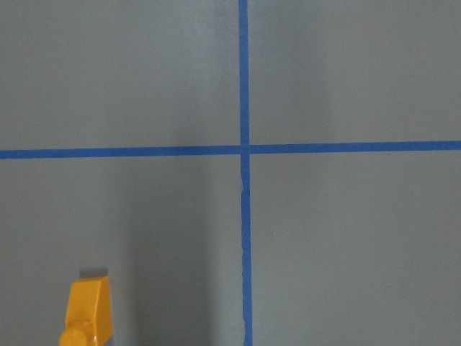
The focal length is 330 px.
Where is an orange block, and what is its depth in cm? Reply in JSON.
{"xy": [88, 311], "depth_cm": 33.2}
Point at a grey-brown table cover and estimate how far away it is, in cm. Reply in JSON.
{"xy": [360, 253], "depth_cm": 35.6}
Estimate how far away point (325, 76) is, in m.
0.367
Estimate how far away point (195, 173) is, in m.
0.367
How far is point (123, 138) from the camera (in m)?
0.372
